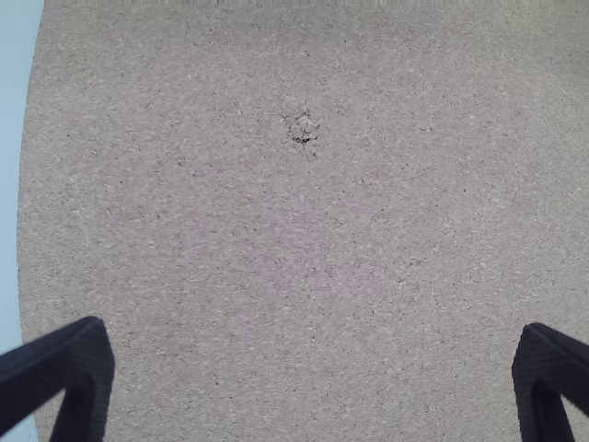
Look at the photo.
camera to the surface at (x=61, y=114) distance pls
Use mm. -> That's 180 millimetres.
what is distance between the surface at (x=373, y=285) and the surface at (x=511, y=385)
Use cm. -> 8.4 centimetres
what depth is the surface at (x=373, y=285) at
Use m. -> The depth is 0.199 metres.
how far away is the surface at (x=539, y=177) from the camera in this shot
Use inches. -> Around 8.5 inches.
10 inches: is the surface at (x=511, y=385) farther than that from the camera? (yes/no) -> No.
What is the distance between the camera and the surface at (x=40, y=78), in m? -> It's roughly 0.179 metres from the lens.
